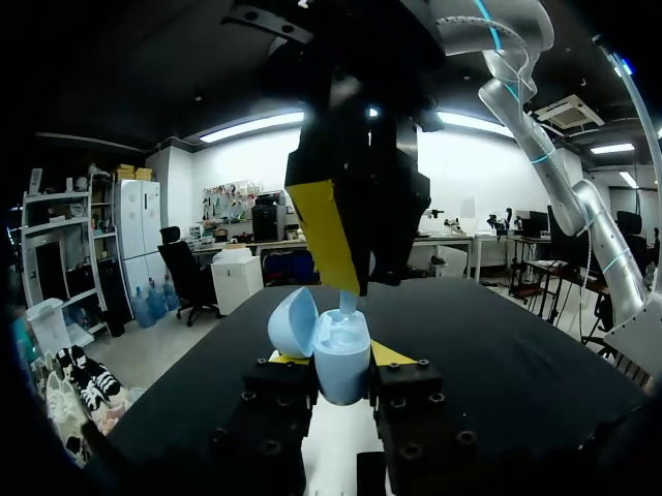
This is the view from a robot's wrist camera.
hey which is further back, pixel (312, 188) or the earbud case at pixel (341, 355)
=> the earbud case at pixel (341, 355)
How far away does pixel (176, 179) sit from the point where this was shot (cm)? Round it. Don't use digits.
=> two hundred sixty-three centimetres
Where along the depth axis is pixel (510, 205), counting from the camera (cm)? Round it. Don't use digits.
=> two hundred eighty-five centimetres
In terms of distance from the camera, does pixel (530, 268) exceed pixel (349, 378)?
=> yes
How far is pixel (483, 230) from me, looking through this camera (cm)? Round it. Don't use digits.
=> two hundred seventy-two centimetres
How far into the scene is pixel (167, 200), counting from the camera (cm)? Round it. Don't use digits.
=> two hundred forty-seven centimetres
